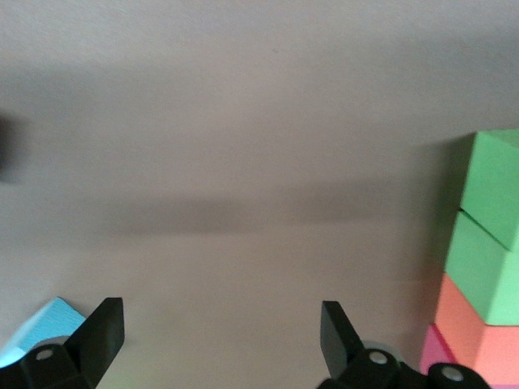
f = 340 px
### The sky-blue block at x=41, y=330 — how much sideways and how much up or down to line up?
Left: 6.7in; down: 2.9in.

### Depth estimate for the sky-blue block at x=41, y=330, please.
11.7in.

